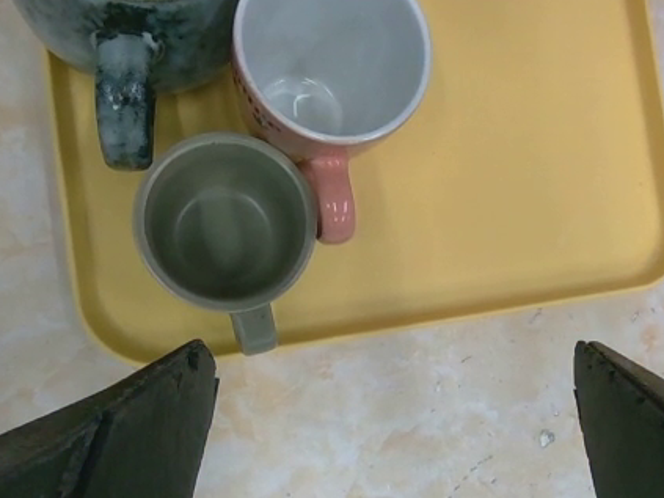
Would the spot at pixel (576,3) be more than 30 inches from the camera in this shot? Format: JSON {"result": false}
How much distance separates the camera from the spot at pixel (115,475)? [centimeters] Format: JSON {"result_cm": 10.3}
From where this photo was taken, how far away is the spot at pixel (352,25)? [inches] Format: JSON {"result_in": 9.7}
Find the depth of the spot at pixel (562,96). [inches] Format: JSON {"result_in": 12.9}
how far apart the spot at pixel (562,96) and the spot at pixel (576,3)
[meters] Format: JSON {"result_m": 0.055}
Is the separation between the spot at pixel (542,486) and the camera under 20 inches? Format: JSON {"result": true}
